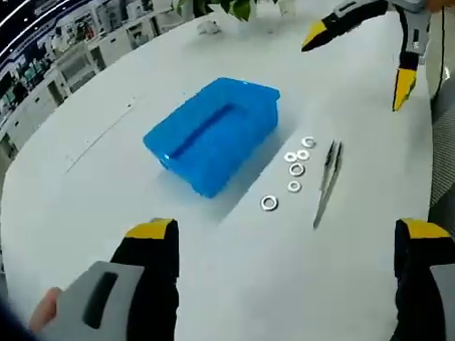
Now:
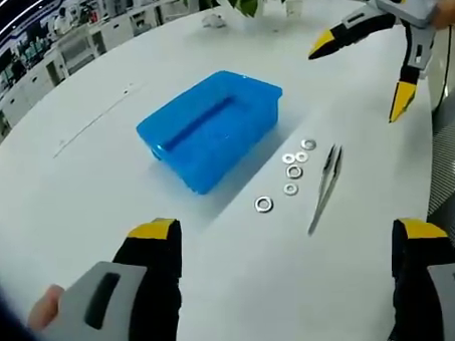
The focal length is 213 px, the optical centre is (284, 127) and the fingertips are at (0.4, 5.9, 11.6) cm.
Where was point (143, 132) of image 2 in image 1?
[149, 143]
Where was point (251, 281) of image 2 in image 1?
[258, 280]
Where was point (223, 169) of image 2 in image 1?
[228, 173]
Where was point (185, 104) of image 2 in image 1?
[186, 114]
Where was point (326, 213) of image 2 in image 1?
[329, 208]
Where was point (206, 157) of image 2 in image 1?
[209, 163]
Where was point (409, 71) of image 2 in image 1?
[408, 57]
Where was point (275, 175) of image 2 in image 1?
[278, 174]
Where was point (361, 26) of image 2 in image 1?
[353, 14]
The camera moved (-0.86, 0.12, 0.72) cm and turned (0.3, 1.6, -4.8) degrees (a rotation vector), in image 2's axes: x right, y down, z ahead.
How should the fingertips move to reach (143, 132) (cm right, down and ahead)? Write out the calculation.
Same point in image 1: (149, 143)
Lens distortion: too large to triangulate
Depth ≈ 22.4 cm
Right of the camera ≈ -17.8 cm
Down from the camera ≈ 0.7 cm
From the fingertips = (right, down, depth) - fingertips = (-17.8, 0.7, 22.4) - (0.4, 5.9, 11.6) = (-18.2, -5.2, 10.8) cm
Between the fingers? no
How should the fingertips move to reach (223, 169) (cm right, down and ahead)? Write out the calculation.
Same point in image 1: (228, 173)
Lens distortion: small
Without the rotation = (228, 173) rotated by (-0.3, -1.6, 4.8) degrees = (218, 169)
Parallax in x = 218 - 223 = -5 px, too small to triangulate
Depth ≈ 23.3 cm
Right of the camera ≈ -7.0 cm
Down from the camera ≈ 4.9 cm
From the fingertips = (right, down, depth) - fingertips = (-7.0, 4.9, 23.3) - (0.4, 5.9, 11.6) = (-7.4, -1.0, 11.7) cm
Between the fingers? no
